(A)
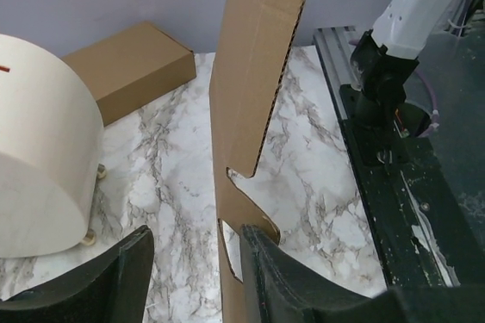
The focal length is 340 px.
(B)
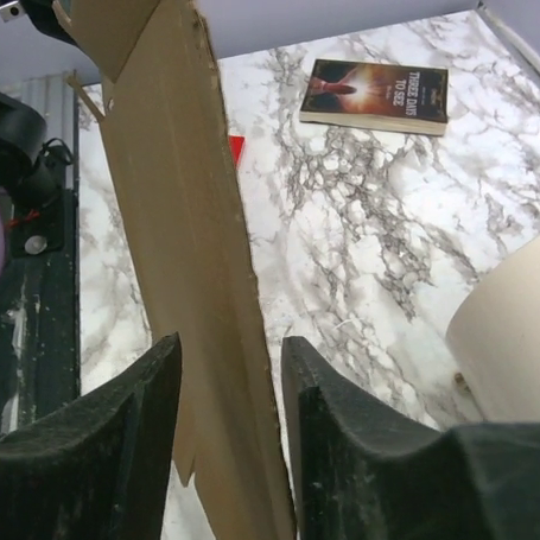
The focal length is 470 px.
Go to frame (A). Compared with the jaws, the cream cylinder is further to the left in the image.
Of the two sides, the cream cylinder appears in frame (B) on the right.
